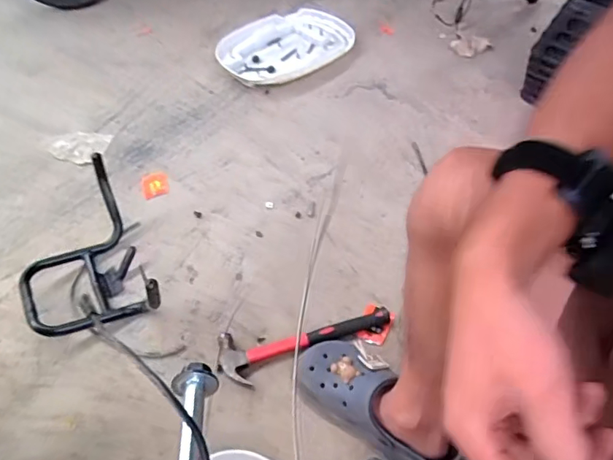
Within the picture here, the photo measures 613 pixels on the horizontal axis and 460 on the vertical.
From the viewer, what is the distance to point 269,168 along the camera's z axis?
42.73 inches

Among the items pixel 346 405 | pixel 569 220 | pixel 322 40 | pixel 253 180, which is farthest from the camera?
pixel 322 40

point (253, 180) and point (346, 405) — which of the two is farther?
point (253, 180)

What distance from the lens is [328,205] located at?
99.3cm

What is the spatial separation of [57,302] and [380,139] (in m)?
0.725

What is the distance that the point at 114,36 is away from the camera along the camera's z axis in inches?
59.22

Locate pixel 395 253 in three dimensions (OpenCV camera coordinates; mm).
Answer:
(163, 43, 910)

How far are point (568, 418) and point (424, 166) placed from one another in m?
0.881

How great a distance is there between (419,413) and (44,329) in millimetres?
607

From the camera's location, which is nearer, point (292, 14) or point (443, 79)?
point (443, 79)

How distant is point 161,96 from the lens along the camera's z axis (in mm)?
1291

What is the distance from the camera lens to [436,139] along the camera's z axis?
3.707ft

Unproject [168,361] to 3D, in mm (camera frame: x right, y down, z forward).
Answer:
(-223, 211, 818)

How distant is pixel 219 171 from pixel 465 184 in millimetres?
778

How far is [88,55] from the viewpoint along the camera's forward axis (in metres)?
1.464

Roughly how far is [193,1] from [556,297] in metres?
1.703

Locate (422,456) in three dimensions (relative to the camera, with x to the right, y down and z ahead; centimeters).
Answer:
(15.2, 29.7, 65.5)

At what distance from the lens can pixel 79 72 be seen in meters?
1.423

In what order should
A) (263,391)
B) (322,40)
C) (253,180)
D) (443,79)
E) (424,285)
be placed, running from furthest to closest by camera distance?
(322,40), (443,79), (253,180), (263,391), (424,285)

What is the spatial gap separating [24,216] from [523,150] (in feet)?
3.431

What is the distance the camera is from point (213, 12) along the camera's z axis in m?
1.727

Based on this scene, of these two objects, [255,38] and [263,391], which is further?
[255,38]

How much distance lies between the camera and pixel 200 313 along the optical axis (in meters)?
0.874
